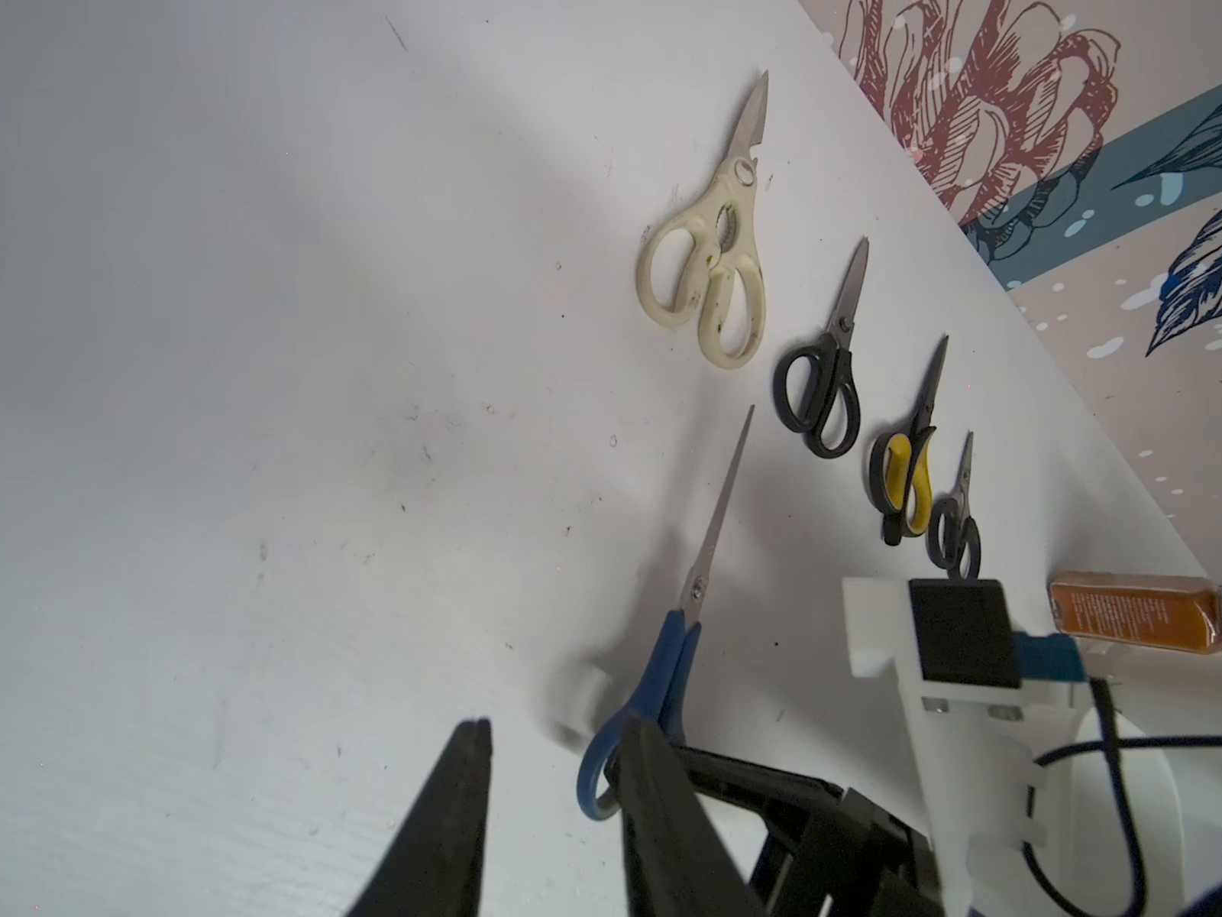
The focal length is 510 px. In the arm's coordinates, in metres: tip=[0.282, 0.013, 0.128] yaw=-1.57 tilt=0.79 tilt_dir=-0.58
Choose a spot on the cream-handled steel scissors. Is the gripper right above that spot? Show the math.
Cream-handled steel scissors: pixel (707, 278)
Where the gripper would land: (412, 638)
Offset right in the image: about 0.154 m
Offset up in the image: about 0.170 m
Image right, in the arm's axes = (cos(yaw), sin(yaw)) = (cos(-1.57), sin(-1.57)) = (0.001, -1.000)
Image up, in the arm's axes = (-sin(yaw), cos(yaw)) = (1.000, 0.001)
Move = offset right * image right + offset up * image up = 0.154 * (0.001, -1.000) + 0.170 * (1.000, 0.001) = (0.170, -0.154) m
Goal = tip + move = (0.282, 0.013) + (0.170, -0.154) = (0.452, -0.141) m
Distance to move = sqrt(0.170^2 + (-0.154)^2) = 0.229 m
Lined up (within 0.02 m)? 0.229 >= 0.02, so no
